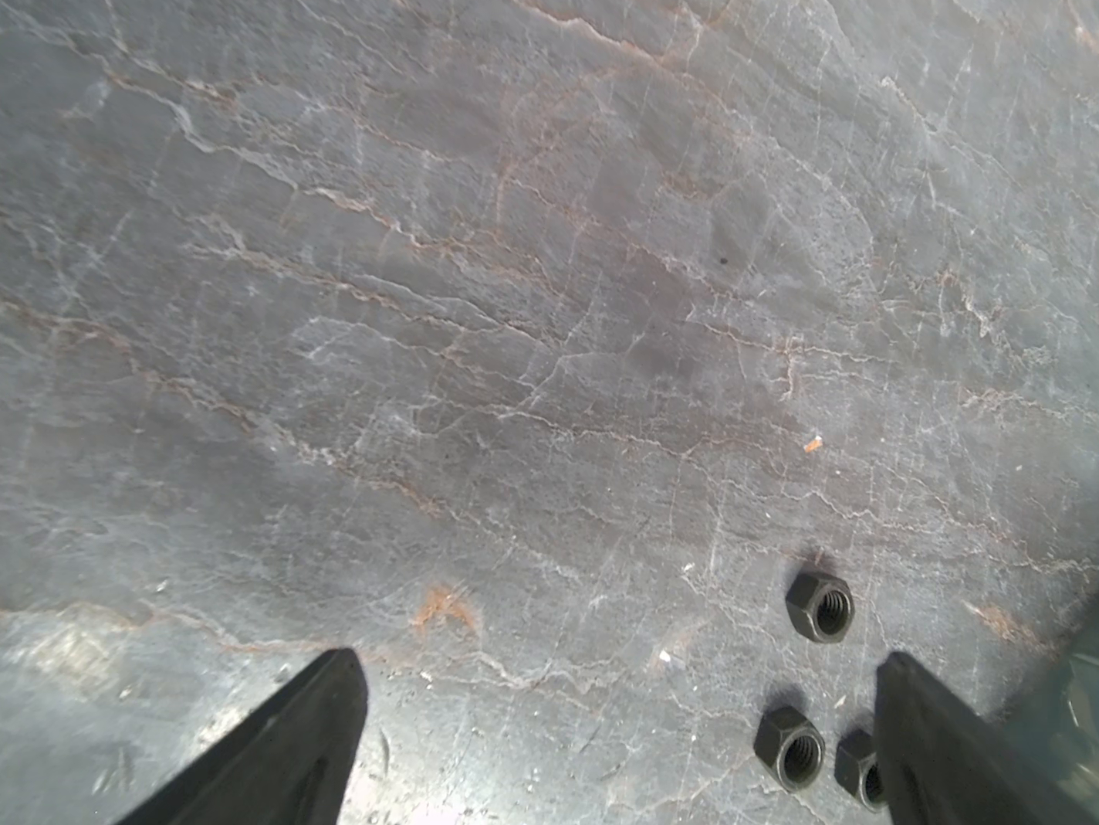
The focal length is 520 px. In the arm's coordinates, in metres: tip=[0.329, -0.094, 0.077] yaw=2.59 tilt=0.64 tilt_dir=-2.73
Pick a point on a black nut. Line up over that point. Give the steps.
Black nut: at (857, 772)
Going straight down, the gripper lands at: (524, 580)
Gap right in the picture ≈ 0.120 m
Gap up in the picture ≈ -0.077 m
Picture right, in the arm's axes = (cos(yaw), sin(yaw)) = (cos(2.59), sin(2.59)) = (-0.852, 0.524)
Picture up, in the arm's axes = (-sin(yaw), cos(yaw)) = (-0.524, -0.852)
Move = gap right * picture right + gap up * picture up = 0.120 * (-0.852, 0.524) + (-0.077) * (-0.524, -0.852) = (-0.062, 0.128) m
Target = tip + move = (0.329, -0.094) + (-0.062, 0.128) = (0.267, 0.034) m
Distance to move = sqrt((-0.062)^2 + 0.128^2) = 0.142 m
Lined up before moving (within 0.02 m)? 0.142 >= 0.02, so no
